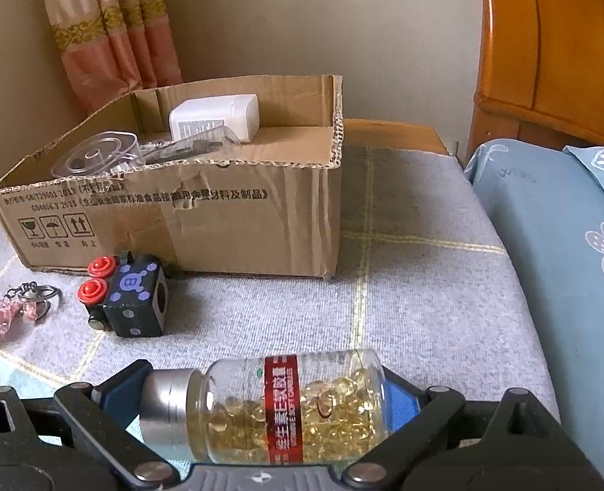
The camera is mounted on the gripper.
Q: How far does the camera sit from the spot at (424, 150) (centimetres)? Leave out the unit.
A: 37.6
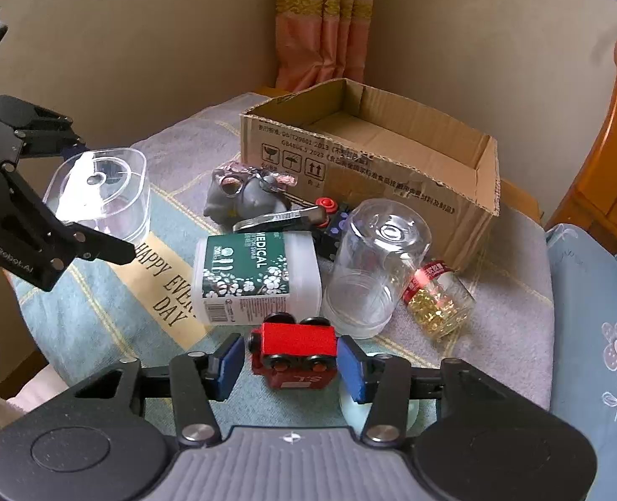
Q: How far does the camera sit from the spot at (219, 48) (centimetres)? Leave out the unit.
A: 61.4
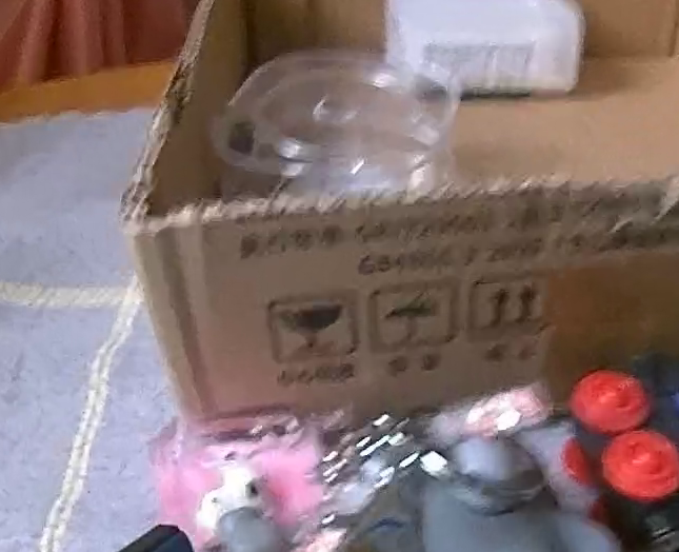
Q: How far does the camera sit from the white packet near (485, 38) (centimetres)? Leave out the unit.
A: 33.1
